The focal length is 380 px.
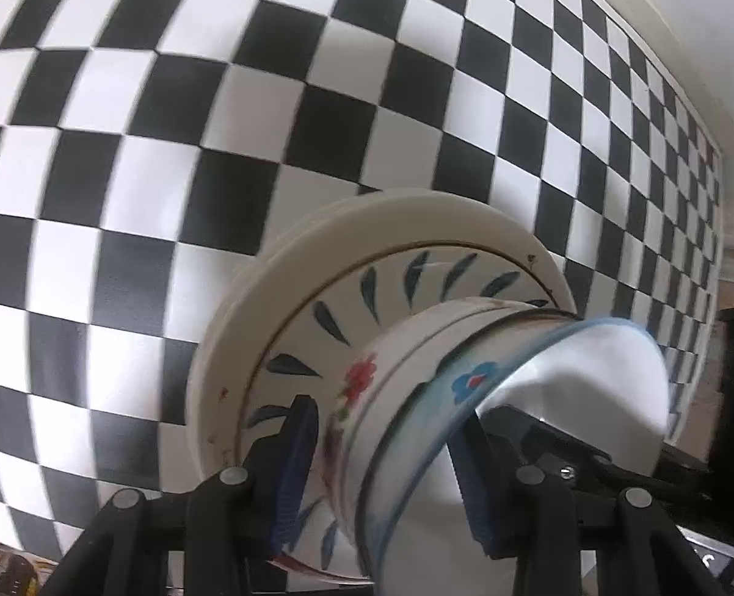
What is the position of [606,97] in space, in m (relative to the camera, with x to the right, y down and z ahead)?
(0.190, -0.163, 0.223)

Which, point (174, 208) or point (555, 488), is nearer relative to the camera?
point (555, 488)

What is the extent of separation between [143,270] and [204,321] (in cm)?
3.6

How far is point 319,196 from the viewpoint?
0.163 m

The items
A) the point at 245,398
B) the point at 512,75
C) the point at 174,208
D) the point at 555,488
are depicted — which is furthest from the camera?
the point at 512,75

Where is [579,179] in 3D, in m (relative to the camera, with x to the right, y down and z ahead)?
(0.145, -0.082, 0.218)

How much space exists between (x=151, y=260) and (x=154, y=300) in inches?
0.67

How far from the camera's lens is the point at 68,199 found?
4.82 inches

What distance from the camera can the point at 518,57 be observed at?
0.621 feet

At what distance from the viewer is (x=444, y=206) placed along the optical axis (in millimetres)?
137

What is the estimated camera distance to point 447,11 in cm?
16.9

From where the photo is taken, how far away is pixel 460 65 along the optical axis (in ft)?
0.581

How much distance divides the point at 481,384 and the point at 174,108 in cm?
16.1

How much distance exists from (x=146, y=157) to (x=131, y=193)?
0.017 m

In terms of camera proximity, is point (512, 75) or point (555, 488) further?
point (512, 75)

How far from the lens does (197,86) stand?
0.135 m

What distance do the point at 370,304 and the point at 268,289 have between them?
3.6 centimetres

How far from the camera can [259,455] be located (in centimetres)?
8.0

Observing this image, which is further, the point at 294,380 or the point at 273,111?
the point at 273,111

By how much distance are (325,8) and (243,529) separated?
210mm

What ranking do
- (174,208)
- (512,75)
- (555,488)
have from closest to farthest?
(555,488)
(174,208)
(512,75)

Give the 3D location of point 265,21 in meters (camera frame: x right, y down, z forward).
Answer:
(-0.050, -0.133, 0.139)

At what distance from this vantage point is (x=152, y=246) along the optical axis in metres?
0.140
